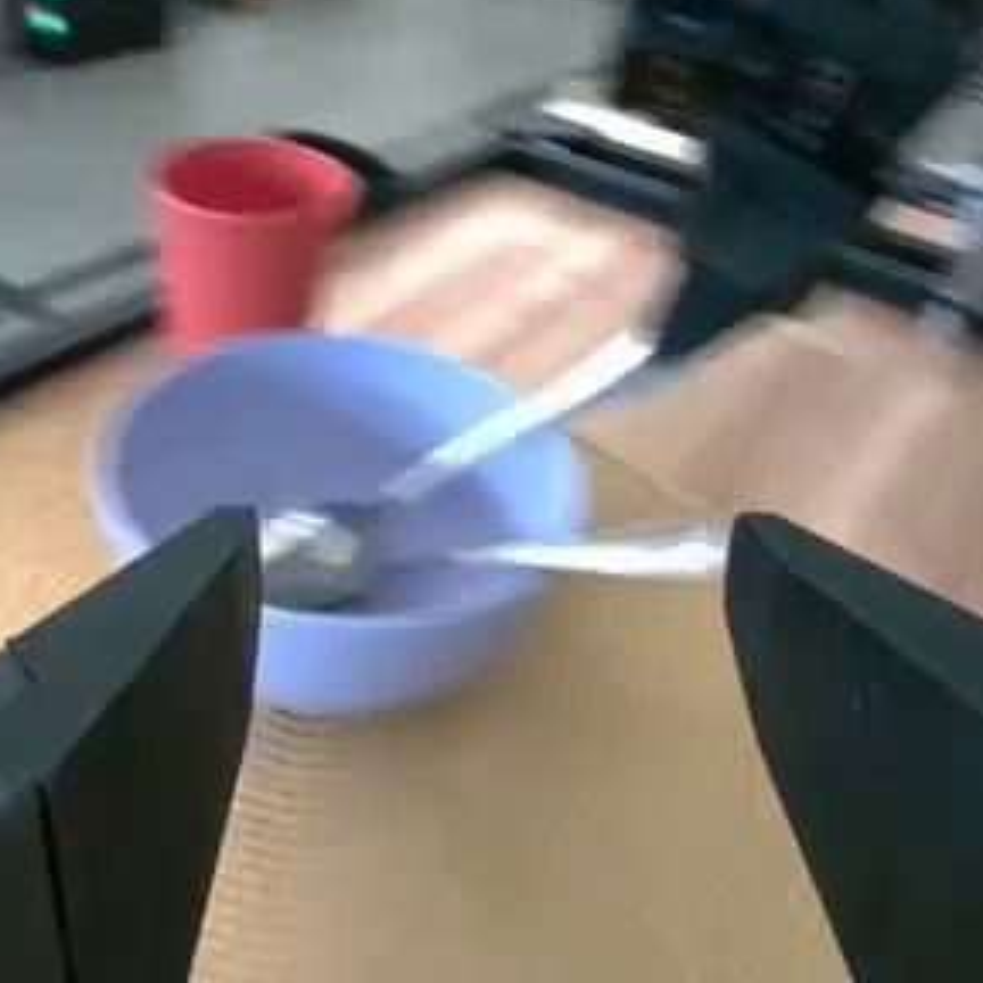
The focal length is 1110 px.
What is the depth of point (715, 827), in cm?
34.8
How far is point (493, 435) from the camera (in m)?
0.399
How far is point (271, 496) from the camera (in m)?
0.413
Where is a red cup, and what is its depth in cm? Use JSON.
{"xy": [226, 298], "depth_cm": 44.6}
